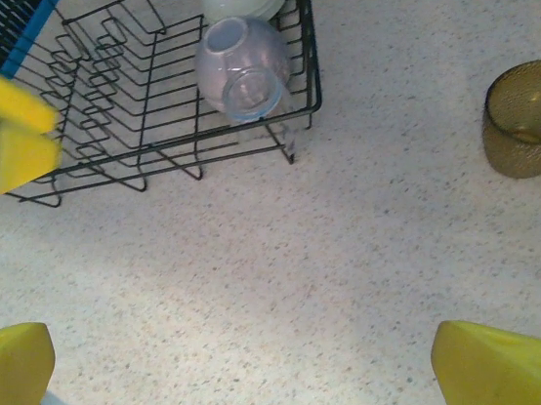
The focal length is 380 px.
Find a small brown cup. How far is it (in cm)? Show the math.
Location: (515, 108)
Opposite edges: (514, 67), (514, 178)
Size in pixels = 178 - 67 = 111 px
Real size ~ 9.0 cm
Depth = focal length * real size / size in pixels = 380 * 9.0 / 111 = 30.8 cm
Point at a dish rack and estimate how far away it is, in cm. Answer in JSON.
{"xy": [109, 60], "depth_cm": 62.4}
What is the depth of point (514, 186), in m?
0.325
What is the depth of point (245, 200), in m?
0.423
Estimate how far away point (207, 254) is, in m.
0.415
